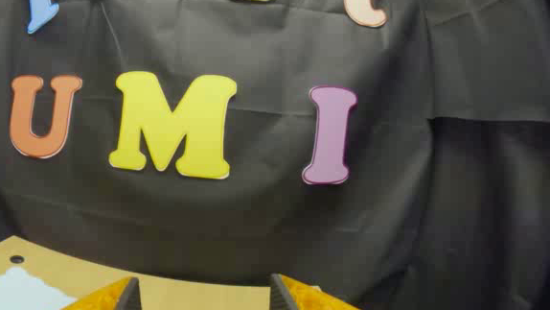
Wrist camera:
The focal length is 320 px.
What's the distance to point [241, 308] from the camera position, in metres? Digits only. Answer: 0.697
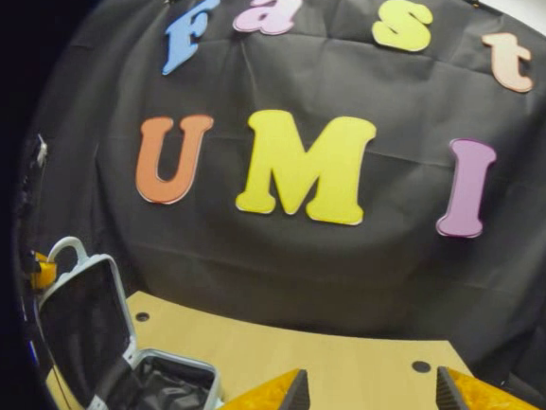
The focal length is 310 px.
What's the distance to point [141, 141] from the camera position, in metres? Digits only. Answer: 0.902
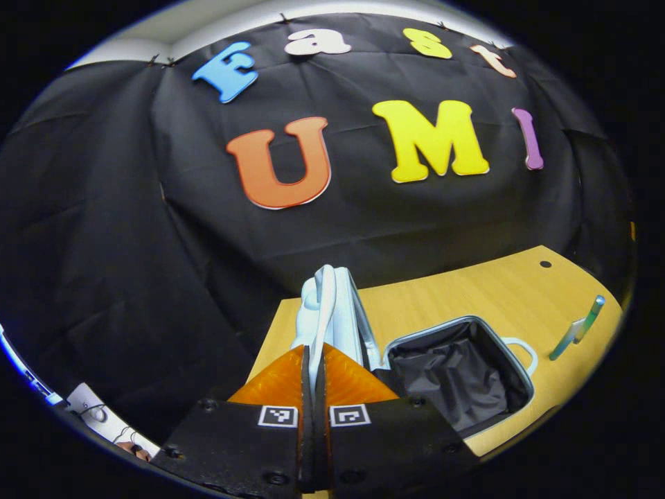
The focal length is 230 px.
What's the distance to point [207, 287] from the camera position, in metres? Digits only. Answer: 0.663
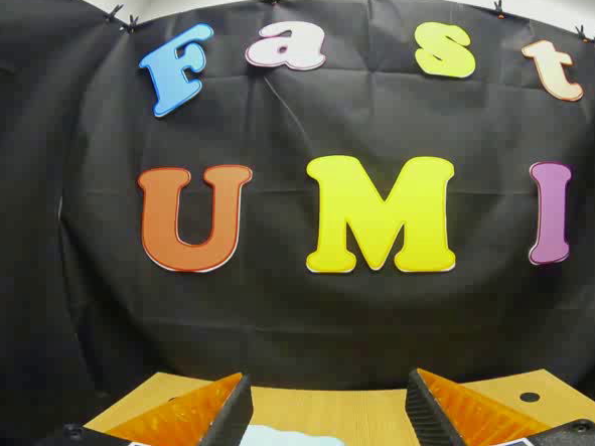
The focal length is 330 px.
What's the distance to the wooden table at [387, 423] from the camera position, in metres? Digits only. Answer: 0.522
